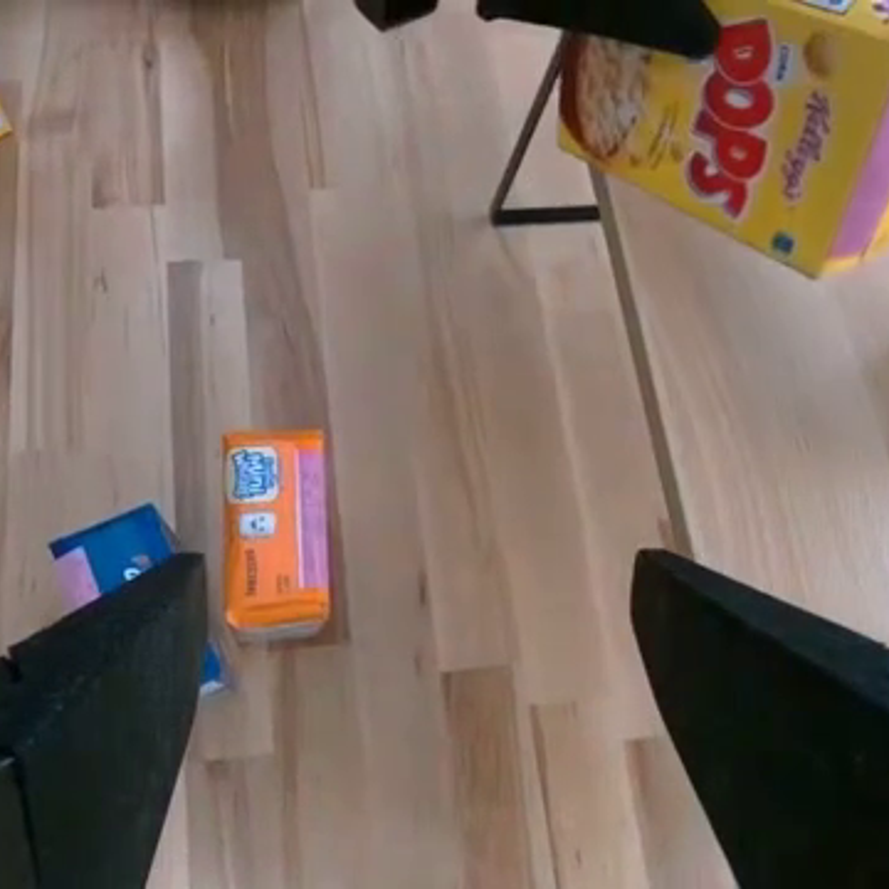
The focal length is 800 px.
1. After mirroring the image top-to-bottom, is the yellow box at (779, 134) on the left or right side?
right
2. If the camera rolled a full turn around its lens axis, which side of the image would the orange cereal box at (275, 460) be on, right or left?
left
